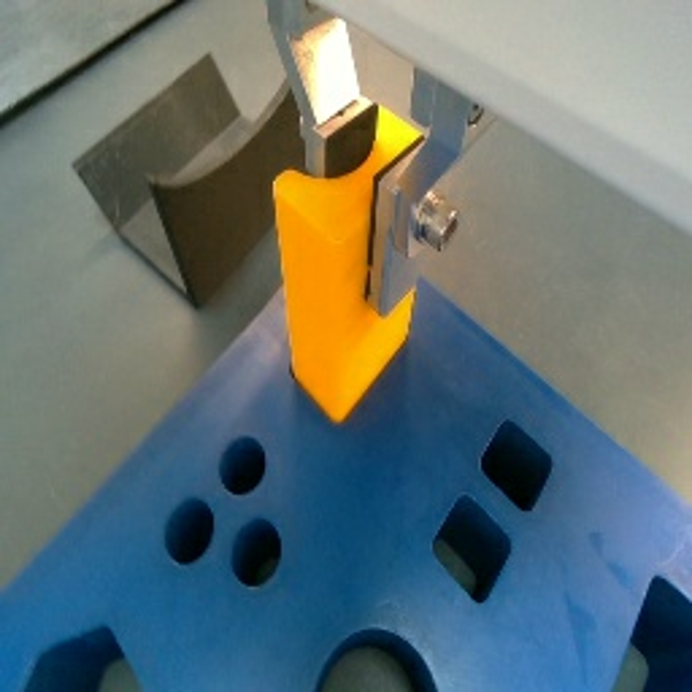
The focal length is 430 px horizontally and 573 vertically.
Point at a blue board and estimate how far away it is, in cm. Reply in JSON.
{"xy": [466, 525], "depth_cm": 17.9}
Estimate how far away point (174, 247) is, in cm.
23.4
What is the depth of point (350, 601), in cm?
14.9
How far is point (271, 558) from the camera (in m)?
0.187
